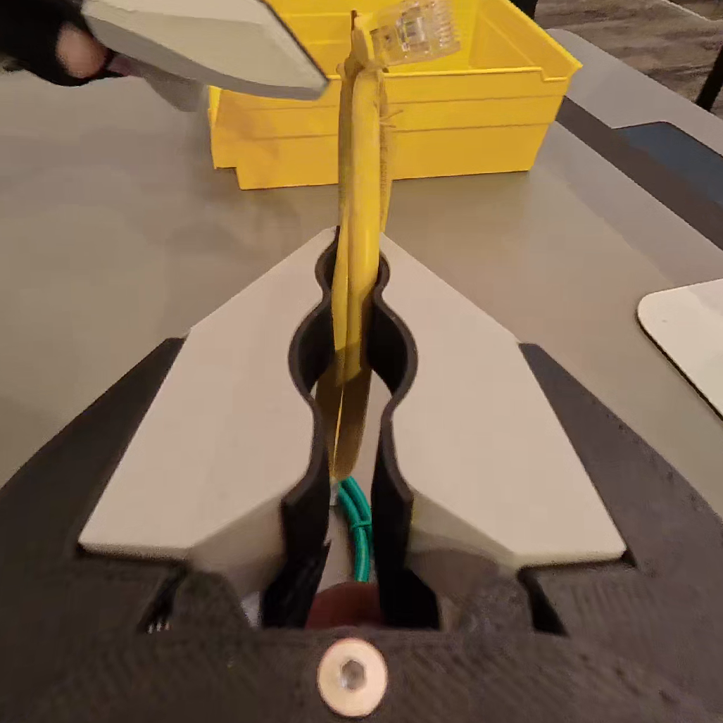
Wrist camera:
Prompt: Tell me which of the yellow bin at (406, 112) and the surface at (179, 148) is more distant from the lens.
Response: the surface at (179, 148)

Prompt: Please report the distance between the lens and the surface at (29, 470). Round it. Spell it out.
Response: seven centimetres

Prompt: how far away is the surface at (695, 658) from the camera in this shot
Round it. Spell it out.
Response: six centimetres

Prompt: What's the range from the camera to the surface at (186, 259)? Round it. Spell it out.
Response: forty centimetres

